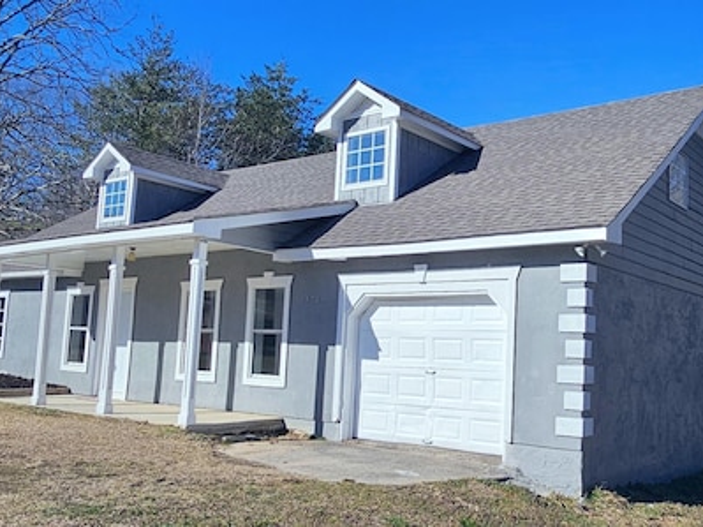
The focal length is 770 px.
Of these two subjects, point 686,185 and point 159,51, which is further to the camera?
point 159,51

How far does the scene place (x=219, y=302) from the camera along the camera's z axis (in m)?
12.8

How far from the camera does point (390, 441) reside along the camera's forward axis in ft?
32.9

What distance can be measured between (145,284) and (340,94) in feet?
17.0

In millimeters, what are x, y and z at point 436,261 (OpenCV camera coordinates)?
(1074, -22, 9630)

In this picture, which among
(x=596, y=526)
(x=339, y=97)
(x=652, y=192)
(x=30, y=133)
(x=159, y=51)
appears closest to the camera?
(x=596, y=526)

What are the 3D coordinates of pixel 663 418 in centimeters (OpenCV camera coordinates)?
(417, 208, 993)

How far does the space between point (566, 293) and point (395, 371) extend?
2820 millimetres

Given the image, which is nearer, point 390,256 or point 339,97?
point 390,256

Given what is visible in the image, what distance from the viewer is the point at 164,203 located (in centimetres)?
1515

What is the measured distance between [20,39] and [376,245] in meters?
17.0

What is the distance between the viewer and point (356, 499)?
671cm

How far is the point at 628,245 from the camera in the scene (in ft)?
30.4

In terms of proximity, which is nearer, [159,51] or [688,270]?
[688,270]

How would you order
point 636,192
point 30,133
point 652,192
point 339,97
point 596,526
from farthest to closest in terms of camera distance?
point 30,133
point 339,97
point 652,192
point 636,192
point 596,526

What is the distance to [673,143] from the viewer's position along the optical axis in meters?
9.66

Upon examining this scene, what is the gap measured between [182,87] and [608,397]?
83.6 feet

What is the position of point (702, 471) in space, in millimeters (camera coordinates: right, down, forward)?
(5265, 3129, 11091)

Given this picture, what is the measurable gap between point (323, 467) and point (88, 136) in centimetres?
2455

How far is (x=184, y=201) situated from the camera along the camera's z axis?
15.6m

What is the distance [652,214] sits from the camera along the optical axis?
10.0 meters

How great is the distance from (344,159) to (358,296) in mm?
2948

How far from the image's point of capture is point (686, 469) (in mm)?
10569
